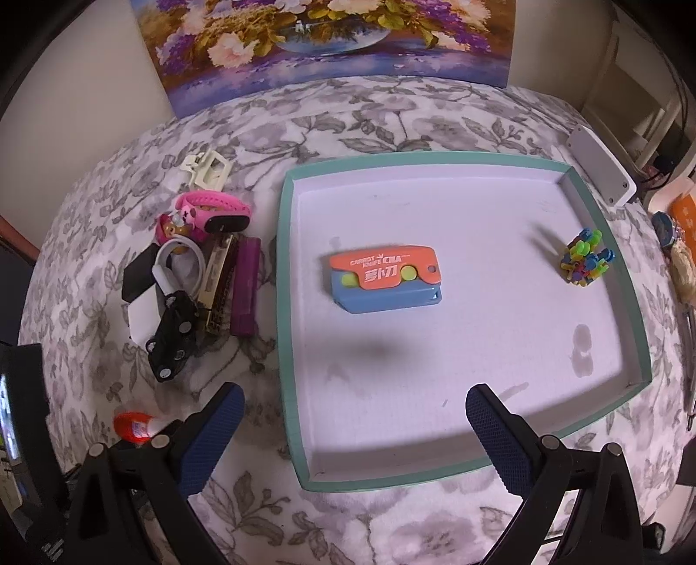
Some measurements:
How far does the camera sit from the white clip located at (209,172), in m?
0.229 m

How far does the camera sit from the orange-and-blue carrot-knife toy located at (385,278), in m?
0.166 m

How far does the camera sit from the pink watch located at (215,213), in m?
0.181 m

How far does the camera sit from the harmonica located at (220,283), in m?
0.188 m

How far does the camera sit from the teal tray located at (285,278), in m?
0.173 m

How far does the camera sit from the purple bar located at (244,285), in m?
0.192 m

